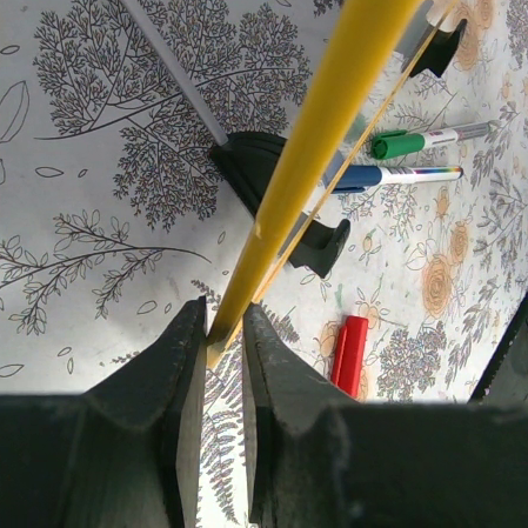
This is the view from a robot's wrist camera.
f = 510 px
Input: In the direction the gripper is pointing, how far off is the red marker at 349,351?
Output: 1.9 in
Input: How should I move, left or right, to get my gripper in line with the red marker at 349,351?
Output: Right
